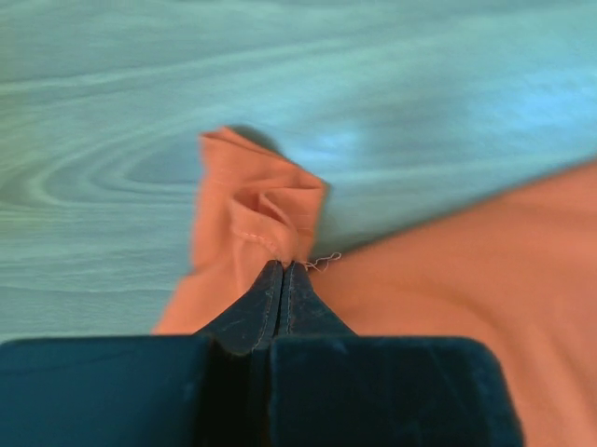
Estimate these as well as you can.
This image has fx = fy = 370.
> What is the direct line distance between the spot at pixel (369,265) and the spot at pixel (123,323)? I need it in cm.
About 14.9 centimetres
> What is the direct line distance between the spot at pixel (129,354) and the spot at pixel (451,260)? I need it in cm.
About 14.7 centimetres
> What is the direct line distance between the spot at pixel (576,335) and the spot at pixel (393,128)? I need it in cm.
About 11.6 centimetres
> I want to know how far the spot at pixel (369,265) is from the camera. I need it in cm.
About 16.7 centimetres
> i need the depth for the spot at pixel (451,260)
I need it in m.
About 0.156 metres
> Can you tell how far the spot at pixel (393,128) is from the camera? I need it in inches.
About 6.2 inches
